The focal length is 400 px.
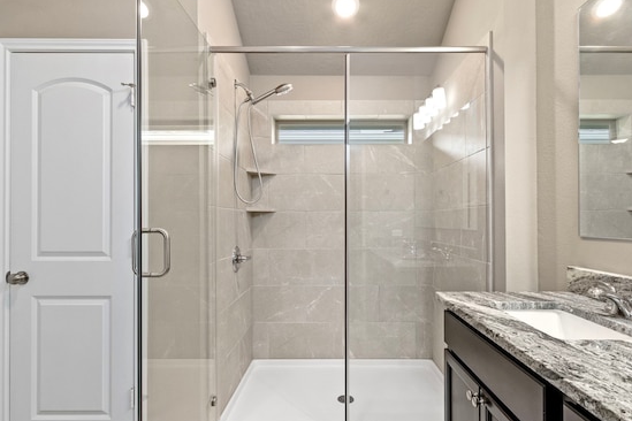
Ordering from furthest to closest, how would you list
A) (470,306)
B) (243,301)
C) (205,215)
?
(243,301) → (205,215) → (470,306)

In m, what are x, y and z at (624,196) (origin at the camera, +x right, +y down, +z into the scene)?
(1.11, -0.05, 1.39)

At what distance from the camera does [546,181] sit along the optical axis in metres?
1.81

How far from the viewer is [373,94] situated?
2136 mm

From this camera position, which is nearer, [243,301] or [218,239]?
[218,239]

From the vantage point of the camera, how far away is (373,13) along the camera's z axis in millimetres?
2814

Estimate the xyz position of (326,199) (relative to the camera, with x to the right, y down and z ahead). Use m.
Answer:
(0.09, -0.08, 3.18)

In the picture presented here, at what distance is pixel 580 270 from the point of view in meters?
1.55

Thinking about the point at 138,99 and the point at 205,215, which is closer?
the point at 138,99

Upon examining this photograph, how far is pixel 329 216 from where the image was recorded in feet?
10.4

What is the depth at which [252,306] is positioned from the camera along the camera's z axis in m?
3.18

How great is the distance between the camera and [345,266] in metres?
2.18

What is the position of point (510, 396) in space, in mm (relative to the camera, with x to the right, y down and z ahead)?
(488, 466, 963)

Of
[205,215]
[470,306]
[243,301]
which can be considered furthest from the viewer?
[243,301]

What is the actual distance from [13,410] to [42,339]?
37cm

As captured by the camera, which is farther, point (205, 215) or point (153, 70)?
point (205, 215)

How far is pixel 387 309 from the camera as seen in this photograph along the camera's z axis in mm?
2181

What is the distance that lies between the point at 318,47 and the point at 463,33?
1.01 metres

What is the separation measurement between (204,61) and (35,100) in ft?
2.79

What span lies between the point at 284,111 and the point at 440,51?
4.63 ft

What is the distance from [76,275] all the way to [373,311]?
1537 mm

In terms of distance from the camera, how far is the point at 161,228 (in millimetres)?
1435

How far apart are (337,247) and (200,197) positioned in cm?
153
